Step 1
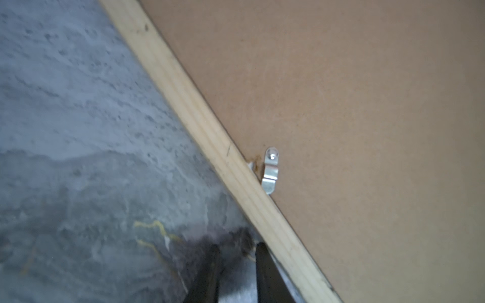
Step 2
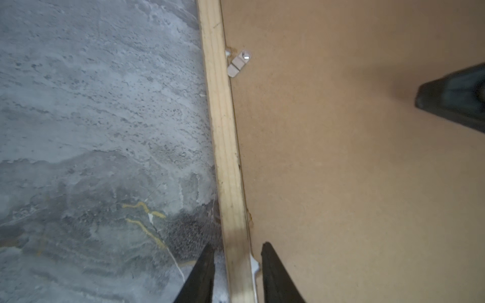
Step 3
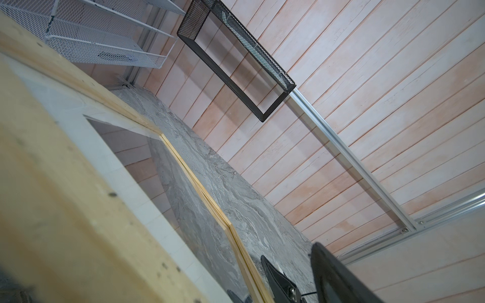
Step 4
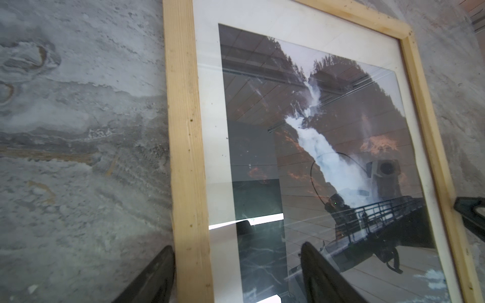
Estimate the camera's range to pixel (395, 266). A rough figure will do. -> 17 cm.
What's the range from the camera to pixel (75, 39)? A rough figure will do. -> 11 cm.
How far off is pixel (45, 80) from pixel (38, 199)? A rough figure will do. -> 7 cm.
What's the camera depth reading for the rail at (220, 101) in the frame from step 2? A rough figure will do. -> 11 cm.
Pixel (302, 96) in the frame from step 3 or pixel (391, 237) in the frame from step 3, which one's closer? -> Pixel (302, 96) in the frame from step 3.
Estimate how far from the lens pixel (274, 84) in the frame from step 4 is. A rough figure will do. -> 15 cm.
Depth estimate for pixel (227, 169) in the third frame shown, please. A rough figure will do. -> 71 cm.
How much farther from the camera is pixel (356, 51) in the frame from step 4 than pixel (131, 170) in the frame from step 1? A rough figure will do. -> 11 cm.
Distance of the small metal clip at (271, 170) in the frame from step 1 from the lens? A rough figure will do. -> 10 cm.
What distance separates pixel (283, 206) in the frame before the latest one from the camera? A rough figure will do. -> 79 cm.
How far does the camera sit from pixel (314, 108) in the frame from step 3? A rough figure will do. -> 57 cm.
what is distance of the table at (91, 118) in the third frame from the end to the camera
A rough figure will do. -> 11 cm.
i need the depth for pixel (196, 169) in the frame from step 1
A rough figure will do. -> 10 cm.
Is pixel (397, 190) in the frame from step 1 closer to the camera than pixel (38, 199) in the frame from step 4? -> No.
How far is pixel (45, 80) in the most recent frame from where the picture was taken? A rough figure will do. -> 10 cm.
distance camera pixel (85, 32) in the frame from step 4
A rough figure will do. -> 11 cm.
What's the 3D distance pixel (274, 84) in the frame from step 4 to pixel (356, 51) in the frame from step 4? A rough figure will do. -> 14 cm.
